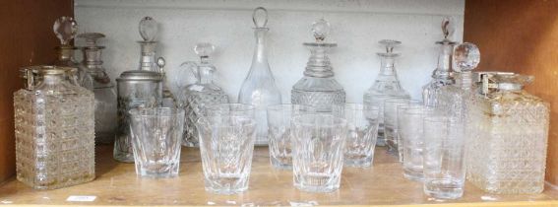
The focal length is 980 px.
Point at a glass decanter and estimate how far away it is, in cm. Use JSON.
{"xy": [260, 79], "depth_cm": 179.5}
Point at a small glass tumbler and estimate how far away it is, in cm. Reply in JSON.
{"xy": [226, 147], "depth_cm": 146.9}
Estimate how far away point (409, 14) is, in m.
1.873
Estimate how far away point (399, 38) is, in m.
1.880
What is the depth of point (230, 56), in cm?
184.9
